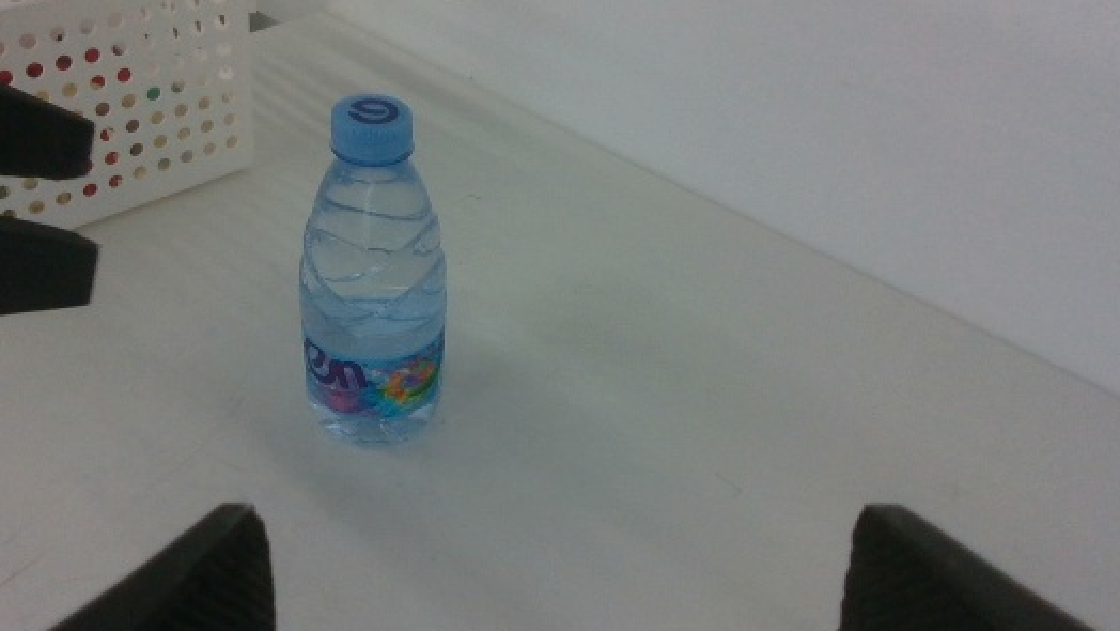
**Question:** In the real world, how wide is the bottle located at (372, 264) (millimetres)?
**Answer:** 61 millimetres

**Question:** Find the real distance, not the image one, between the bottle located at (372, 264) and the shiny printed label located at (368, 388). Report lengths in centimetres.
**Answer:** 6.3 centimetres

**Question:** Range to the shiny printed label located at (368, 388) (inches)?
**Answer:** 16.8 inches

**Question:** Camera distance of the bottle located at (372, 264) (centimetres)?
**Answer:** 39.3 centimetres

